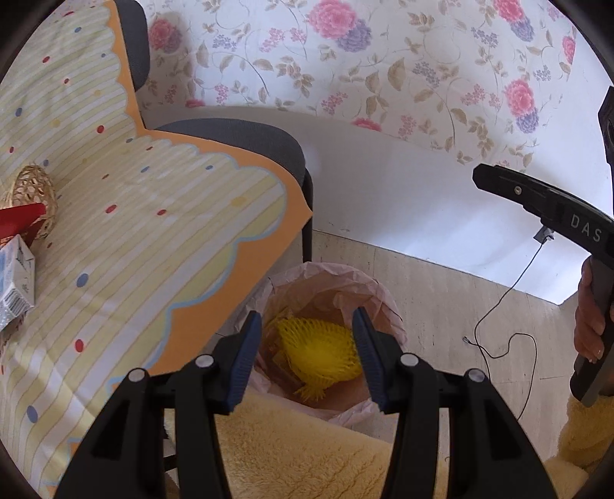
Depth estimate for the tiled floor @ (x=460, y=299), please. 74.3 cm
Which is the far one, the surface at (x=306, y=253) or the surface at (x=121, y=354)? The surface at (x=306, y=253)
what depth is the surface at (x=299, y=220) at 24.7 cm
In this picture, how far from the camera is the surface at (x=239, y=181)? 22.4 cm
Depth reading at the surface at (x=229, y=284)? 17.6 cm
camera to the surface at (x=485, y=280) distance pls 81.3 cm
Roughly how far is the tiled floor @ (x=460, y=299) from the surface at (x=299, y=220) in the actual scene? 79.3 cm
